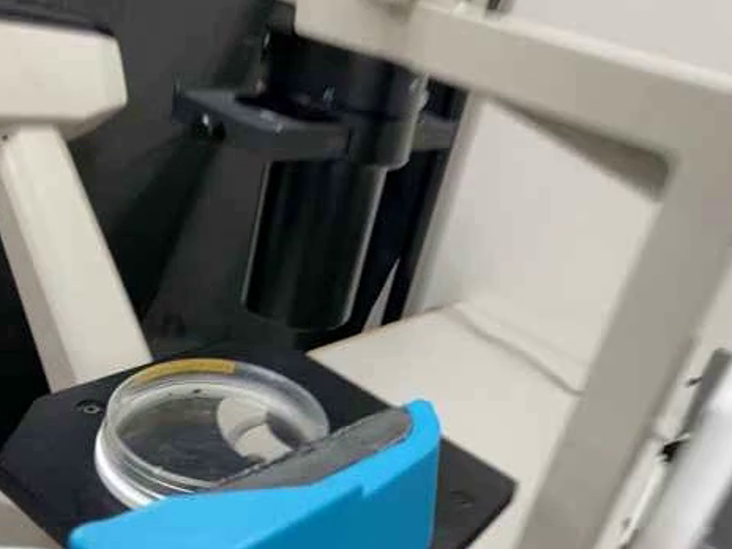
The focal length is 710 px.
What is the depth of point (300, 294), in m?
0.282
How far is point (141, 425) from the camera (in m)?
0.282
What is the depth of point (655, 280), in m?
0.208
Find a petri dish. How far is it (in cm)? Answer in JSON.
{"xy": [158, 420], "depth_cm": 28.9}
